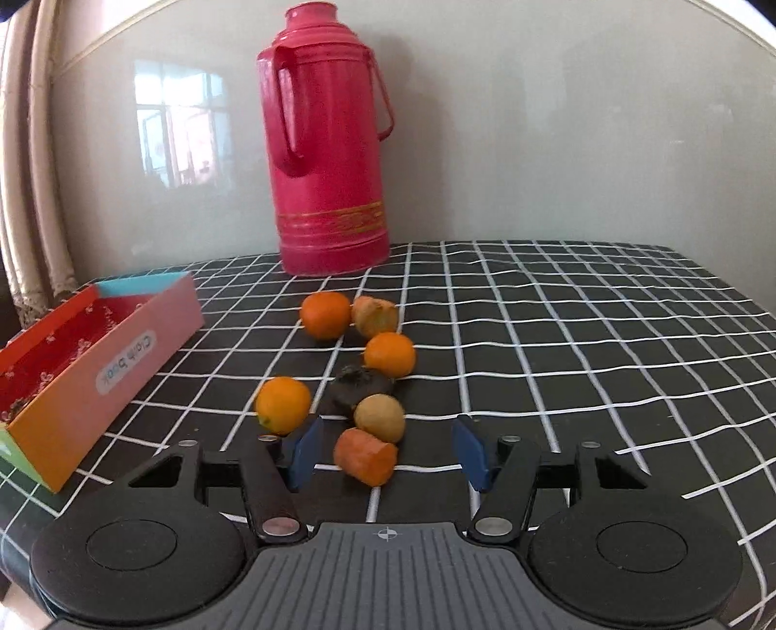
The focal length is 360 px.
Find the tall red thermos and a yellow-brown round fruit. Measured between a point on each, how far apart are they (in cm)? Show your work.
Tall red thermos: pixel (330, 140), depth ≈ 35.7 cm
Yellow-brown round fruit: pixel (379, 417), depth ≈ 17.4 cm
Gap in the image plane ≈ 26.1 cm
Depth gap = 35.7 − 17.4 = 18.3 cm
Distance = √(gap in the image plane² + depth gap²) = √(26.1² + 18.3²) = 31.9 cm
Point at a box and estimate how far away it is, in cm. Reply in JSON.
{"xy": [87, 358], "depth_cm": 18.3}
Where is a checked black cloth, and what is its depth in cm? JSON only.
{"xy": [582, 339], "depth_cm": 25.9}
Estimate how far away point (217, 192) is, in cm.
52.5
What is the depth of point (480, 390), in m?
0.219
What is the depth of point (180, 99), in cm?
44.7
